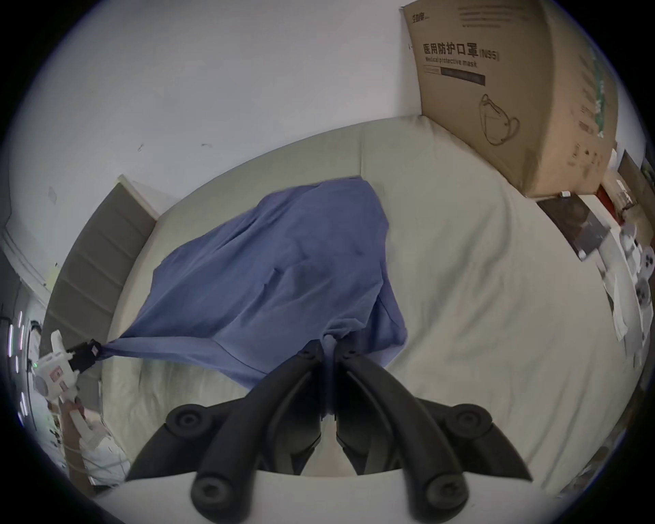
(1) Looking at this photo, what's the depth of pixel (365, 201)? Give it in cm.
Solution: 31.9 cm
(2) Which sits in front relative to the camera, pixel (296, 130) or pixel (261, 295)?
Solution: pixel (261, 295)
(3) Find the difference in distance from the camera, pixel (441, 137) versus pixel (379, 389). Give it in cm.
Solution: 37.1 cm
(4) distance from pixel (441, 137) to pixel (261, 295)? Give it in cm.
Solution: 62.6 cm
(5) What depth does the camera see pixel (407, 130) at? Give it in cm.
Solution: 50.3 cm
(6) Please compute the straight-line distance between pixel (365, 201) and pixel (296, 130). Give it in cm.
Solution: 57.7 cm
